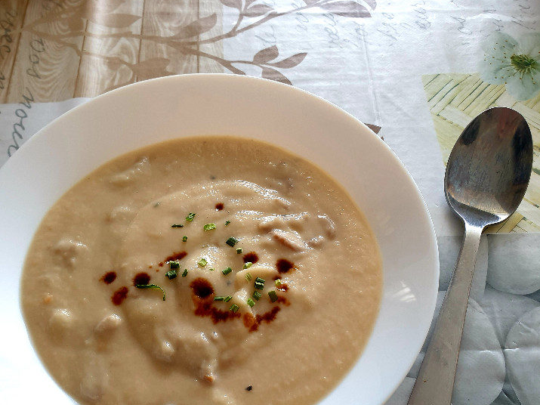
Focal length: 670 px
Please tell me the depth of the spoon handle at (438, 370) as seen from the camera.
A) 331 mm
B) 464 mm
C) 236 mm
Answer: A)
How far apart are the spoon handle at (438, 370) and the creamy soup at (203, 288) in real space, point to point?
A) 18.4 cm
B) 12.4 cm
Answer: B)
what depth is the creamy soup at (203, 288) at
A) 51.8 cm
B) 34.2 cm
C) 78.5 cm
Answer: B)
